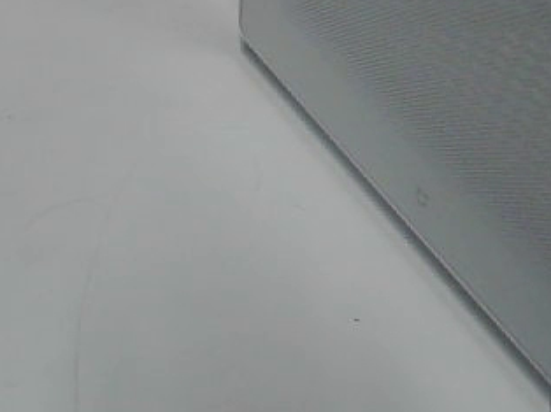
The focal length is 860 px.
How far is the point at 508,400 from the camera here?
0.400m

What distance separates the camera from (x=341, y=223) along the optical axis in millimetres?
459

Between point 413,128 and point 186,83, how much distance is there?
0.529 feet

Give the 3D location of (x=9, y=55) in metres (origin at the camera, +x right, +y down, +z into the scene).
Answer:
(-0.164, -0.093, 0.527)

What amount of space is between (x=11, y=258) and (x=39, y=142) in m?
0.082

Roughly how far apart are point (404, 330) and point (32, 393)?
6.91 inches

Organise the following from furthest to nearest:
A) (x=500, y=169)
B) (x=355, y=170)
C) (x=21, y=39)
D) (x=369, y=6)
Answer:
(x=21, y=39) → (x=355, y=170) → (x=369, y=6) → (x=500, y=169)

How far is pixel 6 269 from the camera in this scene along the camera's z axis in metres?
0.423

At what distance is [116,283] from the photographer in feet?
1.388

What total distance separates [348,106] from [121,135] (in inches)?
5.09

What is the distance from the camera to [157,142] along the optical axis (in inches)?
19.21

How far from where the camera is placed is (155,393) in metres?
0.386

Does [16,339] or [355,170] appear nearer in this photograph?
[16,339]

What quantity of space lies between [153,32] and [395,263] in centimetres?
22.4

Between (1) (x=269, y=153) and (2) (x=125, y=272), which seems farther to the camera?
(1) (x=269, y=153)

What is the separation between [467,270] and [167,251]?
14.8 centimetres

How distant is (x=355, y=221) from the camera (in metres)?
0.461

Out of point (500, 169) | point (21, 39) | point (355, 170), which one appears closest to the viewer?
point (500, 169)

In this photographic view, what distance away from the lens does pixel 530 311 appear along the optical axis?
392mm

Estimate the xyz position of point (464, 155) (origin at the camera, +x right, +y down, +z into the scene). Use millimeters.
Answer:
(84, -23, 394)

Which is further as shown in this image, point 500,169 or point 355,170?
point 355,170

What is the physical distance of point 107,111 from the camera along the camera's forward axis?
0.502 meters

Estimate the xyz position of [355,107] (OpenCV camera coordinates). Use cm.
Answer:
(4.1, -5.1, 45.6)
